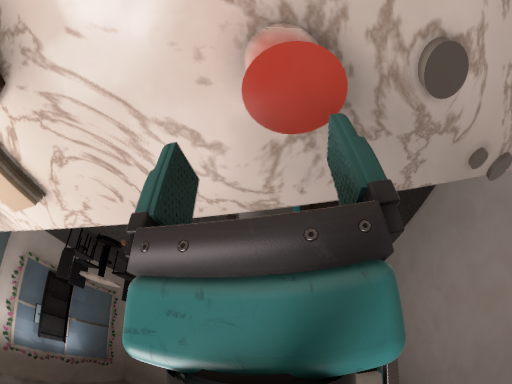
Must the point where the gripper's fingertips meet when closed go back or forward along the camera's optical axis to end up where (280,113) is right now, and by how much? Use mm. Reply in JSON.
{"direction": "forward", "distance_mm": 27}

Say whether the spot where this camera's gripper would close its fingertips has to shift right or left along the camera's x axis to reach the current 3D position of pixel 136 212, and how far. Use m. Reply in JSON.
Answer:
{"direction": "left", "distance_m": 0.058}

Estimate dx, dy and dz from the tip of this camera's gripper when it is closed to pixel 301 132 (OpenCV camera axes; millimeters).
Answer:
(39, -24, 42)

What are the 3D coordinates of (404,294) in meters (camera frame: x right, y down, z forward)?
(2.505, 1.729, 2.636)

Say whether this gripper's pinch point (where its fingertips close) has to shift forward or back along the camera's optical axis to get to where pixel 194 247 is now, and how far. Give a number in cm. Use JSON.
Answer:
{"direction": "back", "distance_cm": 6.1}

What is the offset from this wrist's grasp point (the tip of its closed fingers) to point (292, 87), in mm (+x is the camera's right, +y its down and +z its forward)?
(26, -48, 8)

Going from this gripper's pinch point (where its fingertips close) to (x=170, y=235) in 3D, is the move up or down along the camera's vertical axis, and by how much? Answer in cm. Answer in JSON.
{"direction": "down", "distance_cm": 4.3}

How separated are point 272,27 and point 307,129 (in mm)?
104

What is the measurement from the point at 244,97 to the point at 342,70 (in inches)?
2.93

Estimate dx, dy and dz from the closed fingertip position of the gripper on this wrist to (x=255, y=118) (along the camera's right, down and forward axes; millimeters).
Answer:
(0, -31, 31)

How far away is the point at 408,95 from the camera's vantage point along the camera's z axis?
0.703 ft

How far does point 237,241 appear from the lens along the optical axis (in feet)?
0.217

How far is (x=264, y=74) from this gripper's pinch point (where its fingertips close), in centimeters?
5.4

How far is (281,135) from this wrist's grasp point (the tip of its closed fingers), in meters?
0.167

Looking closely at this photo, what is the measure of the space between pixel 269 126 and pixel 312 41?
3.14 inches

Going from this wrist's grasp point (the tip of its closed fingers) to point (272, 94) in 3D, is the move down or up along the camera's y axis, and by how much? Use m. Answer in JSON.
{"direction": "up", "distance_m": 0.044}

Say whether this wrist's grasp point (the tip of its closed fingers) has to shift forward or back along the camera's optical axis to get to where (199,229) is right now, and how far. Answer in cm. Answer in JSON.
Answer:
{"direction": "back", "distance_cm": 5.7}

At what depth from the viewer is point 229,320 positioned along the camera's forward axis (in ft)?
0.167

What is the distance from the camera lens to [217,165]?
330mm

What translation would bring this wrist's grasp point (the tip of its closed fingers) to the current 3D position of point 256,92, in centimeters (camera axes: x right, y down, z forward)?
(0.1, -4.5, 1.2)
